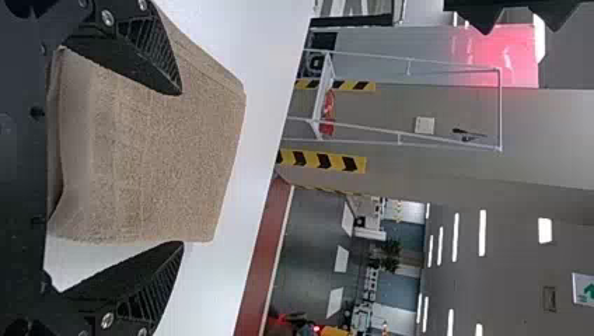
Input: which is deeper the surface at x=427, y=111 or the surface at x=258, y=315
Output: surface at x=258, y=315
Input: Depth check: is the surface at x=280, y=303 in front of the surface at x=219, y=70 from the camera's point of view? Answer yes or no.
Output: no
Input: How far is the surface at x=526, y=153 away from the surface at x=398, y=233? (in meters) Digits only.
Output: 12.72
Input: Where along the depth axis is the surface at x=526, y=153, counting from the camera? (in meters) Digits only.
Output: 1.87
